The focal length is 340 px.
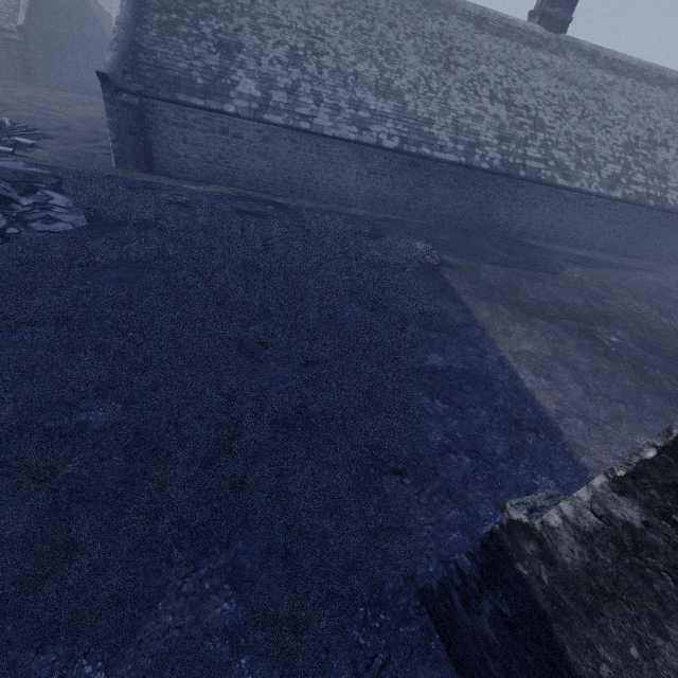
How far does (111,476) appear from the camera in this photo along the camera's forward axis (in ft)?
14.6

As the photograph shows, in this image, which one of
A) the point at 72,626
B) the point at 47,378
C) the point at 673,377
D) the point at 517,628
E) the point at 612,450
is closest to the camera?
the point at 517,628

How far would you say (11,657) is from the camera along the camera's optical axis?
2.94 metres

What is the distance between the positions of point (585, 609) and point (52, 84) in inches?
1562

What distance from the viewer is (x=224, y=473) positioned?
4590 millimetres

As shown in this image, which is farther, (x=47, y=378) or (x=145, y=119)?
(x=145, y=119)

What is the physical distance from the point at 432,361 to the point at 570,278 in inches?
434

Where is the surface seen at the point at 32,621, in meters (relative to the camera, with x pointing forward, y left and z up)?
(3.17, 2.86, -2.64)

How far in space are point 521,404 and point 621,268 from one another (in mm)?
15824

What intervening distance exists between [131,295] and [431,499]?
690 centimetres

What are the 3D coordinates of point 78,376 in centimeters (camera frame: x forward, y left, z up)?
(522, 400, -58)

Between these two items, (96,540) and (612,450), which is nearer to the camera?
(96,540)

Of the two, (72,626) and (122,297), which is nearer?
(72,626)

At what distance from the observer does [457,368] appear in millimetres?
8062

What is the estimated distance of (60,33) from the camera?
26.6 metres

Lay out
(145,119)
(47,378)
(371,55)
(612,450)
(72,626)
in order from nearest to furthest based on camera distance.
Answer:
1. (72,626)
2. (47,378)
3. (612,450)
4. (145,119)
5. (371,55)

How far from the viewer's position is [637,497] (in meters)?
2.04

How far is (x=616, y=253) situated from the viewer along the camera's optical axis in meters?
19.8

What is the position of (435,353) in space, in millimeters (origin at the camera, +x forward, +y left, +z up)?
(8367, -2392, -353)

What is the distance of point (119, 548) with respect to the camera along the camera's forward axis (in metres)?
3.66

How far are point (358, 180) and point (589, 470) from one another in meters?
14.2

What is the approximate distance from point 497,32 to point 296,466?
23575 mm

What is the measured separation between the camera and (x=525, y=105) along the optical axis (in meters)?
17.1
